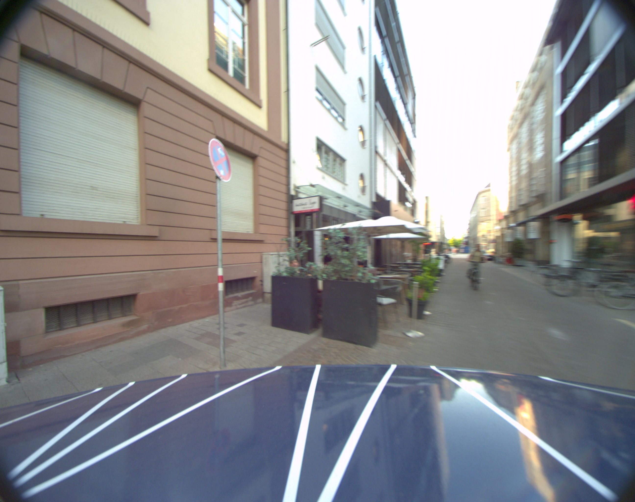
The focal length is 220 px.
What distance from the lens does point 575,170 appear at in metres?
13.8

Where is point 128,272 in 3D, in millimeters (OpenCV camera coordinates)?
(-3170, 315, 3712)

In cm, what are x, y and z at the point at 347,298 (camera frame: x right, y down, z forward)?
(45, 69, 343)

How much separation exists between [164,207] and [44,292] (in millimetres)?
1991

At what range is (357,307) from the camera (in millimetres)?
3358

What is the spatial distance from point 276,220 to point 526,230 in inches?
1092

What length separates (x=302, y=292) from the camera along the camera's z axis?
3.89 m

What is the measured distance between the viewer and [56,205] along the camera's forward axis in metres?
3.19

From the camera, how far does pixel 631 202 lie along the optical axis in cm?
948

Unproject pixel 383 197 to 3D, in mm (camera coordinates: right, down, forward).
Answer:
(4714, -4059, 16227)

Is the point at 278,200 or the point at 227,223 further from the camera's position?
the point at 278,200

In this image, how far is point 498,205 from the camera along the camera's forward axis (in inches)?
1571

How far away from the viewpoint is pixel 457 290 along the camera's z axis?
361 inches

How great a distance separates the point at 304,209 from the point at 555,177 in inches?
806

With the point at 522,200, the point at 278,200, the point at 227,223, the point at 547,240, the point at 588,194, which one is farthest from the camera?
the point at 522,200

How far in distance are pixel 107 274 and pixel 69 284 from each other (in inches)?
16.4

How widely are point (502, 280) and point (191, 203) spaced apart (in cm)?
1505

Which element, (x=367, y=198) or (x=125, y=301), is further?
(x=367, y=198)

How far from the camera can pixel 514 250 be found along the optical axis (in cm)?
1812

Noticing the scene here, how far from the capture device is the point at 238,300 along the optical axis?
5.68m

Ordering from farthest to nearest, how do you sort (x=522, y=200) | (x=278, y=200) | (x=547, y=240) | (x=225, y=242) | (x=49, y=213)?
(x=522, y=200)
(x=547, y=240)
(x=278, y=200)
(x=225, y=242)
(x=49, y=213)

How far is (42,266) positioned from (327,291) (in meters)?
3.87

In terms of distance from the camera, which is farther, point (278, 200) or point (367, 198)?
point (367, 198)
